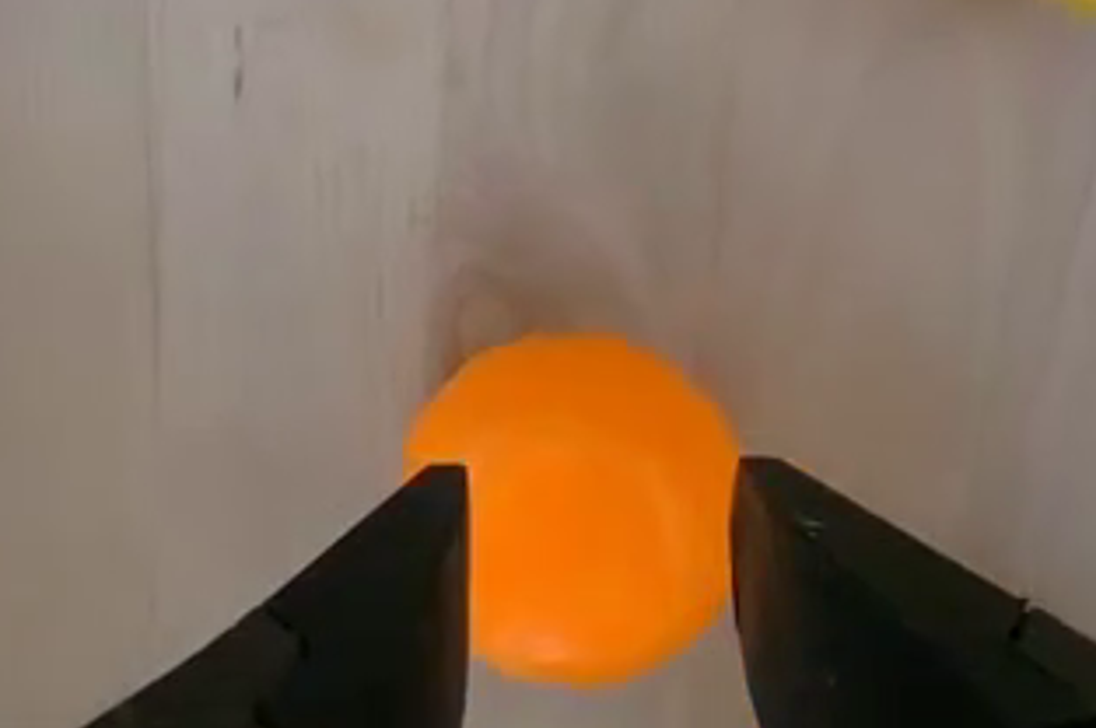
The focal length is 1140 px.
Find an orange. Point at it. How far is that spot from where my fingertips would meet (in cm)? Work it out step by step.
Where the fingertips would meet: pixel (574, 514), depth ≈ 11.0 cm
Orange: pixel (572, 505), depth ≈ 15.1 cm
Ahead = object depth - fingertip depth = 15.1 - 11.0 = 4.1 cm
Right of the fingertips ≈ 0.4 cm
Down from the fingertips ≈ 0.6 cm
Total distance = sqrt(ahead^2 + right^2 + down^2) = sqrt(4.1^2 + 0.4^2 + 0.6^2) = 4.2 cm
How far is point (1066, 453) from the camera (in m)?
0.189
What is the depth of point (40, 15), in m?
0.186
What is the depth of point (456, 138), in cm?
18.5
